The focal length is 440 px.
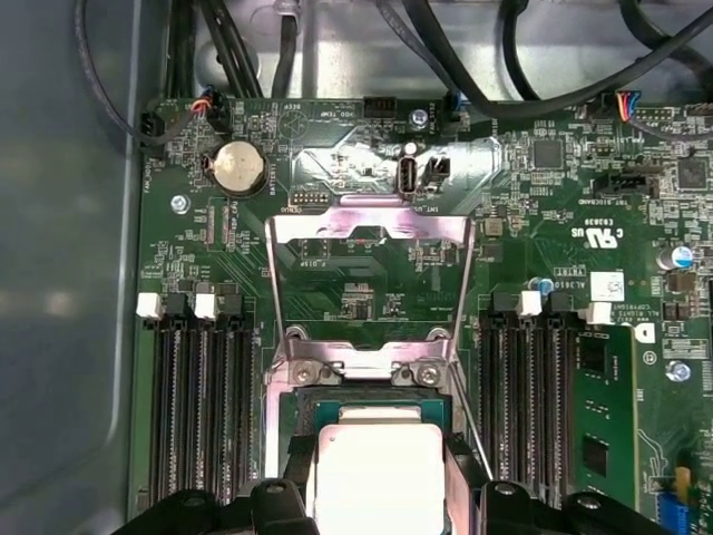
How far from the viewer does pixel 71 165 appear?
5.38 inches

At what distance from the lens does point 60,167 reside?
132 millimetres

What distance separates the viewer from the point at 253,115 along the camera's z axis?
178 mm

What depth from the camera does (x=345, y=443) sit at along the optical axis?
0.477ft

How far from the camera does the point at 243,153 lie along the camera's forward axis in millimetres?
171

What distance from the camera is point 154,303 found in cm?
15.5

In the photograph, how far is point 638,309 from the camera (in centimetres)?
17.1

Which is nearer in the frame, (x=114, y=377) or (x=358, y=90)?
(x=114, y=377)

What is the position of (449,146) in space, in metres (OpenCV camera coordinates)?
(0.038, -0.050, 0.177)

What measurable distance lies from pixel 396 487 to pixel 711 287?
14.4cm

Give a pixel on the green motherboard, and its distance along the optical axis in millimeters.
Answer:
[368,301], 172 millimeters

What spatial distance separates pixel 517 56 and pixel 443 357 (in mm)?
135

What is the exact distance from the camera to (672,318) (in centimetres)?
17.1

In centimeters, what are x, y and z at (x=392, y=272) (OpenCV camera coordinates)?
(1.5, 0.0, 17.3)

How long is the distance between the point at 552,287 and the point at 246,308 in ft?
0.388

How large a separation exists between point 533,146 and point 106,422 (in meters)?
0.193

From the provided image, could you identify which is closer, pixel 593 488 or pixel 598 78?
pixel 593 488

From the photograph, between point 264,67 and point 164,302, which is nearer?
point 164,302
